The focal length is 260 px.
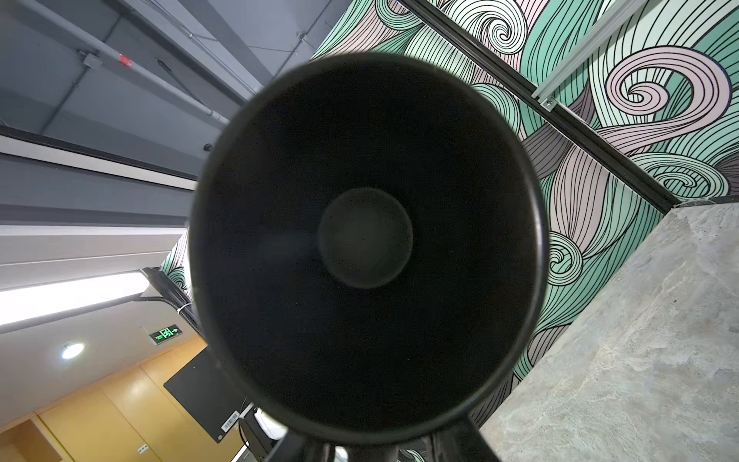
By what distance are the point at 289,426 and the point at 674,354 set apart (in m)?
0.594

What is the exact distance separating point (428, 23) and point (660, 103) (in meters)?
0.544

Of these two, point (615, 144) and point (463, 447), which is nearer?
point (463, 447)

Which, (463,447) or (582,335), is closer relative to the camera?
(463,447)

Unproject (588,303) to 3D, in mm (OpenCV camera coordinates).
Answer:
(532, 183, 664)

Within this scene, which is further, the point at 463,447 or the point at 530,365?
the point at 530,365

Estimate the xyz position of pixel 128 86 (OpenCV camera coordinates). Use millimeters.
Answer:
(-1997, -1042, 2059)

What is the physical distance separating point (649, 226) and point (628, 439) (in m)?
0.507

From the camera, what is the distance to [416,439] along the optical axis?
6.3 centimetres

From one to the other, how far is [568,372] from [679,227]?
0.371m

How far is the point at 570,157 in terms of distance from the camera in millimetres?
666

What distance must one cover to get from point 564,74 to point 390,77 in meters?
0.642

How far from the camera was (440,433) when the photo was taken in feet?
0.223

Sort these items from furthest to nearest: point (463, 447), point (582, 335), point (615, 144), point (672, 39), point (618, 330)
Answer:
point (615, 144)
point (582, 335)
point (618, 330)
point (672, 39)
point (463, 447)

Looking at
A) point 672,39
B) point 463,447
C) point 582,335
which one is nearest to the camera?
point 463,447

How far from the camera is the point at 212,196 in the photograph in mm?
64

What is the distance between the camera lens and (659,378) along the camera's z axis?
1.283ft

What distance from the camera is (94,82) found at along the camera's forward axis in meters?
1.878

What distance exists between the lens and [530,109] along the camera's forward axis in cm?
67.9

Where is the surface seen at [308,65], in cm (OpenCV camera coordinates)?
(-1.8, -3.8, 6.5)

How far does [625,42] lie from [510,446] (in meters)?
0.734

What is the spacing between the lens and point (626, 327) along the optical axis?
19.35 inches

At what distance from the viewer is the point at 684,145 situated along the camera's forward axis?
50.6 centimetres
